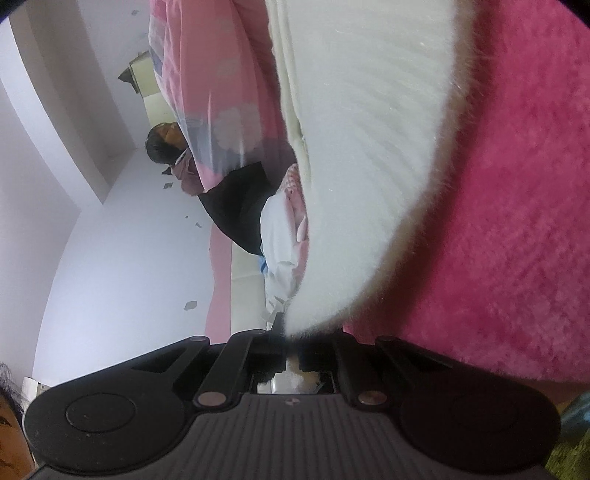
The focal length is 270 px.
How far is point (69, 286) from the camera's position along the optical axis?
1671 mm

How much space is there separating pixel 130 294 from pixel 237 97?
1579 millimetres

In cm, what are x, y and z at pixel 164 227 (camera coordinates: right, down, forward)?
(-98.6, -20.2, 191.3)

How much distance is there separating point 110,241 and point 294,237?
2049mm

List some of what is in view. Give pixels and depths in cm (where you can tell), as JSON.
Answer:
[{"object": "person", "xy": [166, 148], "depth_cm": 108.0}, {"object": "pink blanket", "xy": [498, 222]}, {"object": "black cloth", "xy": [240, 207], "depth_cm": 73.0}]

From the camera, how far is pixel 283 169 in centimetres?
70.1

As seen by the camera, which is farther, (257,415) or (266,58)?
(266,58)

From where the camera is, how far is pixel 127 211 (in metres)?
2.086

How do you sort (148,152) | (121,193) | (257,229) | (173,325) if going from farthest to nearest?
1. (121,193)
2. (173,325)
3. (148,152)
4. (257,229)

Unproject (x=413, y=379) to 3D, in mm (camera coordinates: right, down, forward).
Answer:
(30, 32, 62)

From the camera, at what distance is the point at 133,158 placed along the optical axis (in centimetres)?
254.9

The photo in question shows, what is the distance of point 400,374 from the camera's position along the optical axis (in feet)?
0.216

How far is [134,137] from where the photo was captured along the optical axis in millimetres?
2516

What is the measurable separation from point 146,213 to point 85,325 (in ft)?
3.352

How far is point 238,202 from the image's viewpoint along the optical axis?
0.721 metres

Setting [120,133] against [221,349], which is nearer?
[221,349]

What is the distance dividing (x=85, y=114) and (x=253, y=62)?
290.7cm

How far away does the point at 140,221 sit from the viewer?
1980 mm
